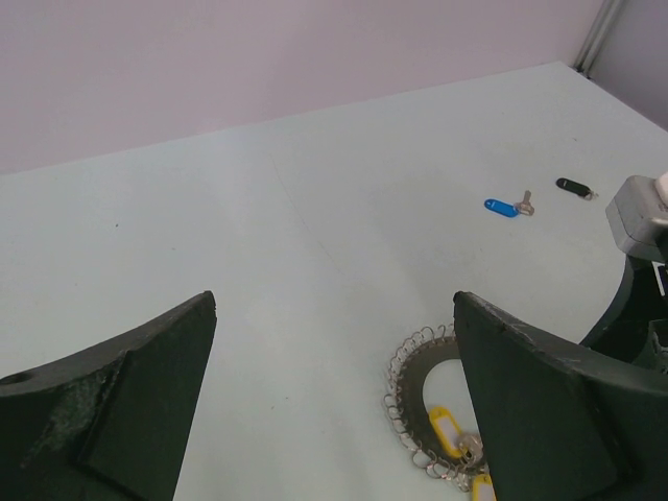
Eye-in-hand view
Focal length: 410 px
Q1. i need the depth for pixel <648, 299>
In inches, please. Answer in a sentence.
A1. The z-distance from the camera to pixel <648, 299> is 9.6 inches.

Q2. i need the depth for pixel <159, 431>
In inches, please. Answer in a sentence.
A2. The z-distance from the camera to pixel <159, 431> is 4.0 inches.

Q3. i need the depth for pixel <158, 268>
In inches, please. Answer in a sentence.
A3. The z-distance from the camera to pixel <158, 268> is 19.5 inches.

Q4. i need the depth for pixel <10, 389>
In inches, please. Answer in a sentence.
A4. The z-distance from the camera to pixel <10, 389> is 2.5 inches.

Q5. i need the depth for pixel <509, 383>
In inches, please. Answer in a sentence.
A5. The z-distance from the camera to pixel <509, 383> is 4.0 inches.

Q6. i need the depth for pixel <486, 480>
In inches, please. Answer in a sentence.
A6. The z-distance from the camera to pixel <486, 480> is 14.1 inches.

